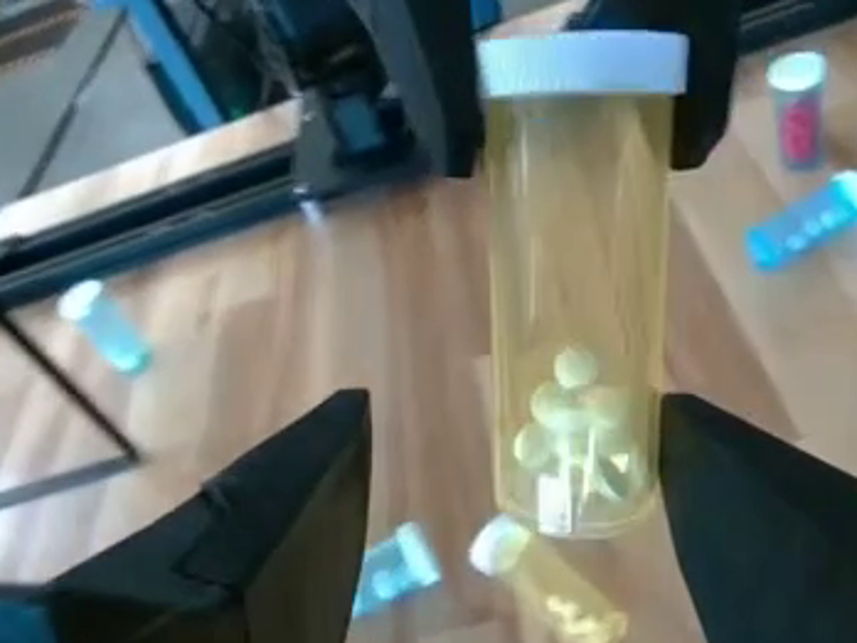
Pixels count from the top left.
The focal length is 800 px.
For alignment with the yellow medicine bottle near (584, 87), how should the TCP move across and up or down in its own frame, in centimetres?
right: 0.7 centimetres, up: 4.5 centimetres
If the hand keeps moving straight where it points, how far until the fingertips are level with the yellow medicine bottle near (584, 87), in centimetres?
approx. 1.3 centimetres
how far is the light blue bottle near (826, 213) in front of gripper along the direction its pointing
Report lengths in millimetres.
approx. 297 millimetres
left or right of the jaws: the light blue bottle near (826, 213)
right
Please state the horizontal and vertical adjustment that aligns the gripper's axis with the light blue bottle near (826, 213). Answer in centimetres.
right: 17.7 centimetres, down: 4.4 centimetres
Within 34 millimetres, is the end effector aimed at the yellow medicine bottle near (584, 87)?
no
